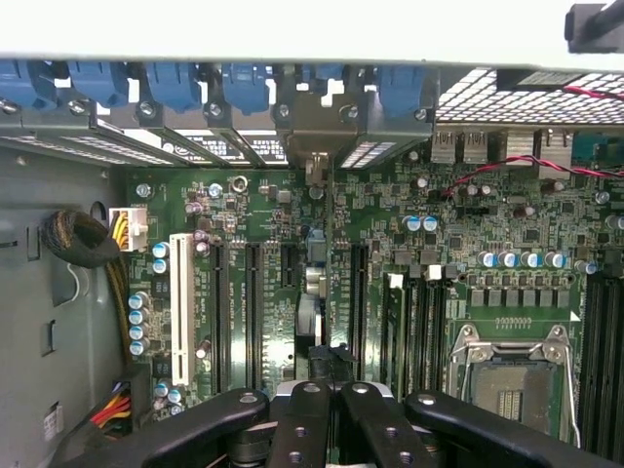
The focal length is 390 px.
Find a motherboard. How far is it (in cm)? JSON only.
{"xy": [449, 292], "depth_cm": 22.9}
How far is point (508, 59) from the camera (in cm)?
7.4
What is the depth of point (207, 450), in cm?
8.8
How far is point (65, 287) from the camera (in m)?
0.18
